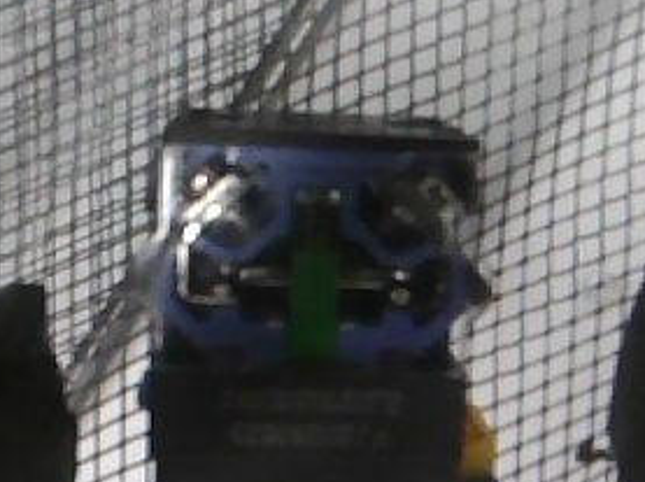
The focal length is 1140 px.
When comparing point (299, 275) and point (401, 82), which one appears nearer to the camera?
point (299, 275)

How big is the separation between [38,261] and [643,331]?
149mm

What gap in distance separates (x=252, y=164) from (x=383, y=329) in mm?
22

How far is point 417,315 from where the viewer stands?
0.123 m

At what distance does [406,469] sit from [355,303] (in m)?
0.018

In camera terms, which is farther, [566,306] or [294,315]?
[566,306]

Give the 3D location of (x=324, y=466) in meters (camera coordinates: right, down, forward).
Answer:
(0.000, 0.023, 0.121)

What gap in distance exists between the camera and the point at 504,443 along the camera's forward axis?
9.40 inches

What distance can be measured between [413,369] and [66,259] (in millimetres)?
129

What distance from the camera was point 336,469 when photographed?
0.122 meters

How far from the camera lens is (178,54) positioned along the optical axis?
0.742 ft

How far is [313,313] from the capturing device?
0.399 feet

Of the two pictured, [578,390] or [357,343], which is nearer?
[357,343]

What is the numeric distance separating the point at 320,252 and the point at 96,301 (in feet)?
0.408

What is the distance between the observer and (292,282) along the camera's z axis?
0.121m

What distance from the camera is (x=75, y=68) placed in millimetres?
226

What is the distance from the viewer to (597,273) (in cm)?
23.4

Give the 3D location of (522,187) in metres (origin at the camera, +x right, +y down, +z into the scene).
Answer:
(0.041, -0.011, 0.232)

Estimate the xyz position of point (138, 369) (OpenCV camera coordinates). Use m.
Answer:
(-0.037, 0.026, 0.239)

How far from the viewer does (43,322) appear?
0.114 meters
